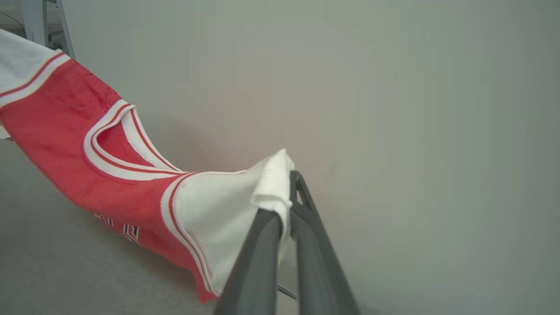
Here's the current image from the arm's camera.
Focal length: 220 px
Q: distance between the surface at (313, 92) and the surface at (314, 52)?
Approximately 53mm.
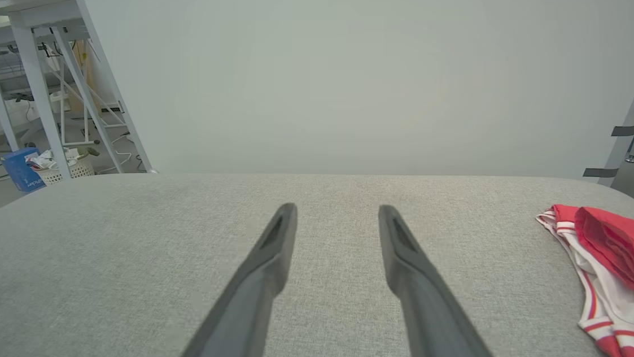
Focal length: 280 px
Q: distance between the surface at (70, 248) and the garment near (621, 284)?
Approximately 579mm.
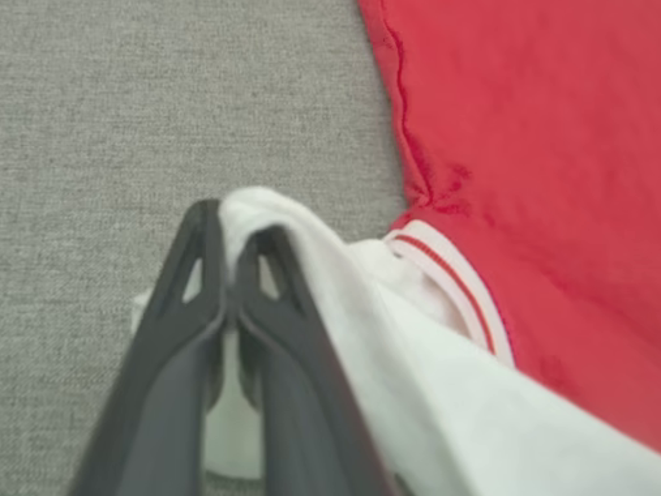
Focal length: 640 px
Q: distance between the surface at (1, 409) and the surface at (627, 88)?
Approximately 228mm.
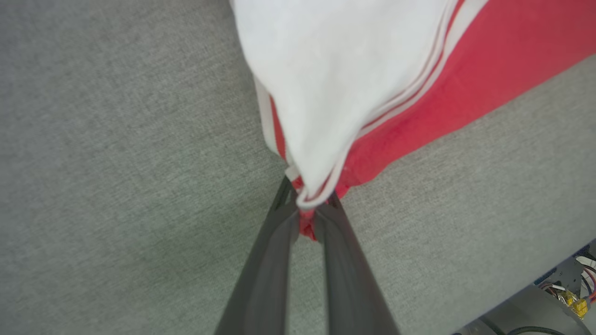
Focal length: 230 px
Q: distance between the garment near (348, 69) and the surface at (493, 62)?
Approximately 77mm.
